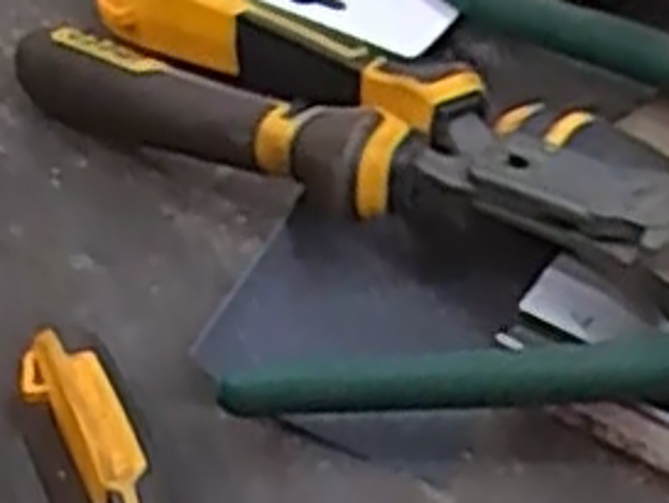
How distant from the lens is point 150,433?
359mm

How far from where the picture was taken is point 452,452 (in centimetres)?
36.1

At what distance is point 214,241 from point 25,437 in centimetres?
7.8

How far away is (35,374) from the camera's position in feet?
1.154

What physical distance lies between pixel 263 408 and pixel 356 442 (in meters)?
0.030

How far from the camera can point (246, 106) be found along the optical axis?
394mm

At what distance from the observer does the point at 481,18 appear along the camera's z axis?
1.460ft

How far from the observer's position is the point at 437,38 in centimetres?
44.5

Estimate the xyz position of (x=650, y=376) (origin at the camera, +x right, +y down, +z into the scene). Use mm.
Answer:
(72, 28, 340)

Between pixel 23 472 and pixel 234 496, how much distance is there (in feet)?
0.160

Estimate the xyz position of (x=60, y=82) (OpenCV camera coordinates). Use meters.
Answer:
(-0.077, -0.047, 0.431)

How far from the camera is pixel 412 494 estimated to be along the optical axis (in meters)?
0.350

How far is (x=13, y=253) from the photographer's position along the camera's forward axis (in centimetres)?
40.4

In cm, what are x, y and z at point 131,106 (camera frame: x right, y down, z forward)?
(-5.6, -4.0, 42.1)

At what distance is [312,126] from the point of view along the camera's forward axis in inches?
14.80
